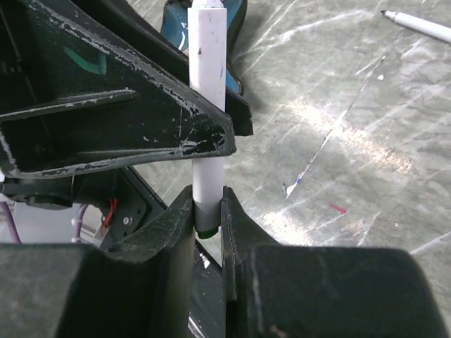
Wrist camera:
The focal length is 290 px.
the white pen at (435, 30) side relative to gripper (left/right): right
end effector to the white-barrelled pen at (207, 13) axial: 10 mm
